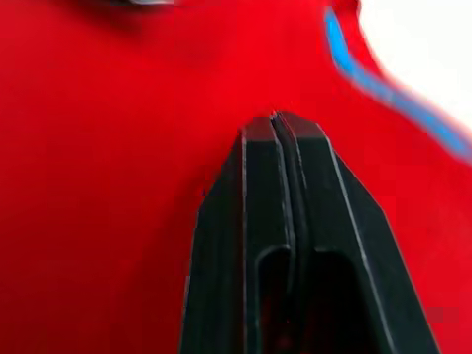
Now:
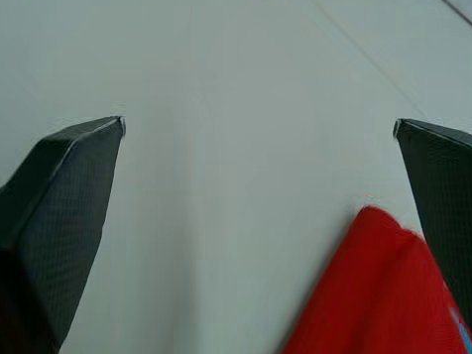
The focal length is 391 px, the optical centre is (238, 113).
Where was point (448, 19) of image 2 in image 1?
out of view
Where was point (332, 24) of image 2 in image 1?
out of view
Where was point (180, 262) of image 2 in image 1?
out of view
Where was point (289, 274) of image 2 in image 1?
out of view
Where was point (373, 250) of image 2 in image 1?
out of view
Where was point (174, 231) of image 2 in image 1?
out of view
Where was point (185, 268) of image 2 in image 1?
out of view
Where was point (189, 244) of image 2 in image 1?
out of view
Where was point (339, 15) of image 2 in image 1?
out of view
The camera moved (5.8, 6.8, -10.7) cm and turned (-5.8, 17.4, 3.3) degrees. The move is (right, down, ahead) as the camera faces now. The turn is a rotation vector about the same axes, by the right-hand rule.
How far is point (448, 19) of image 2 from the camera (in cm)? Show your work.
Match in image 1: out of view, so can't triangulate
Depth ≈ 51.5 cm
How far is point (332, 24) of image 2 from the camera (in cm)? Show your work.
Match in image 1: out of view, so can't triangulate
Depth ≈ 34.1 cm
